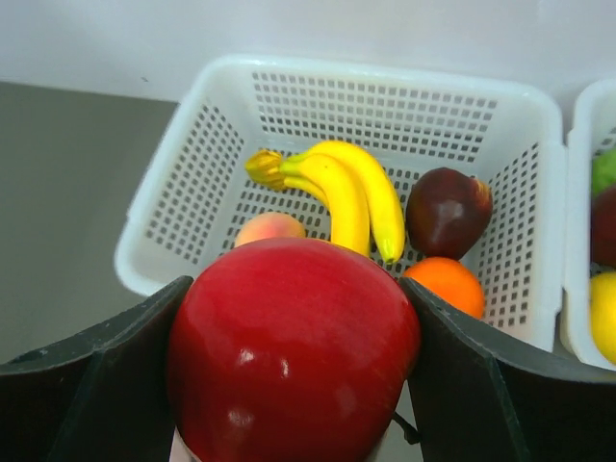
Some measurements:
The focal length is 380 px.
**Can you estimate how wide the dark purple fruit at 448,212 actually is? Use a full sentence.**
The real width of the dark purple fruit at 448,212 is roughly 3 inches.

**Which one is more in the foreground, the red apple at 294,351 or the orange fruit at 446,284? Use a full sentence.**
Of the orange fruit at 446,284 and the red apple at 294,351, the one nearer the lens is the red apple.

**Now find how far the red apple at 294,351 is from the dark purple fruit at 448,212. Use a full sentence.**
The red apple at 294,351 lies at a distance from the dark purple fruit at 448,212 of about 11 inches.

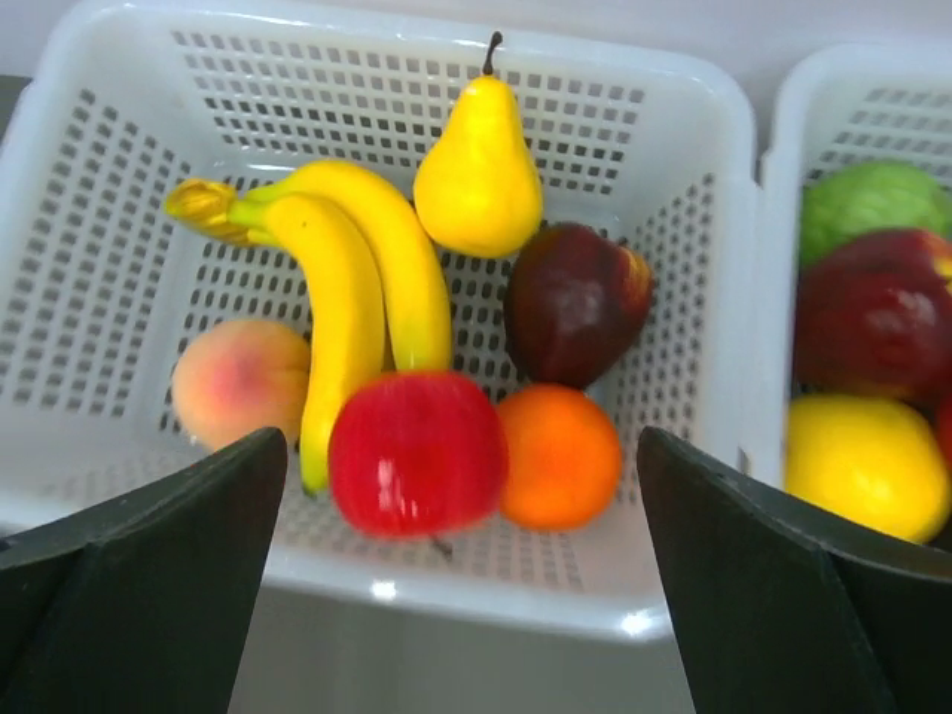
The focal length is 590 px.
**Can you estimate how wide the red apple at 417,451 actually is? Use a full sentence.**
The real width of the red apple at 417,451 is roughly 3 inches.

**Now find how far the dark purple fruit at 573,302 is from the yellow pear at 476,167. Use a full sentence.**
The dark purple fruit at 573,302 lies at a distance from the yellow pear at 476,167 of about 3 inches.

